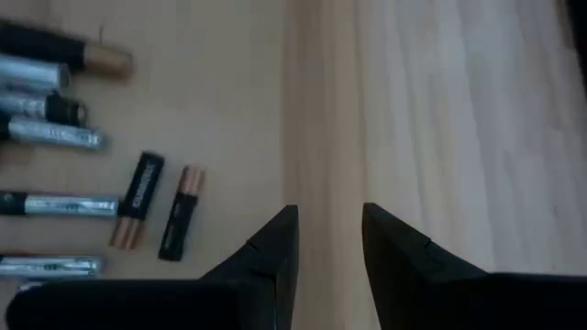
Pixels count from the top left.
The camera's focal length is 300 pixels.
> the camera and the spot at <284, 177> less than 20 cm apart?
yep
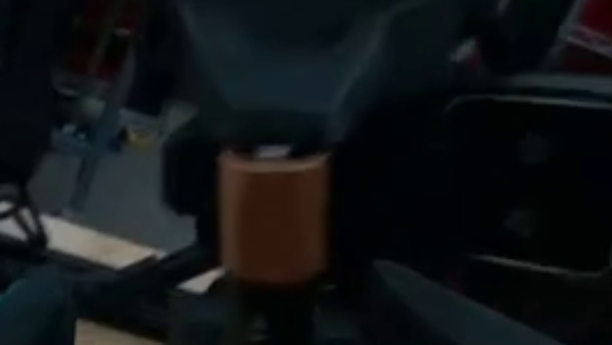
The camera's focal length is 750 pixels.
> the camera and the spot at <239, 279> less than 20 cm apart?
yep
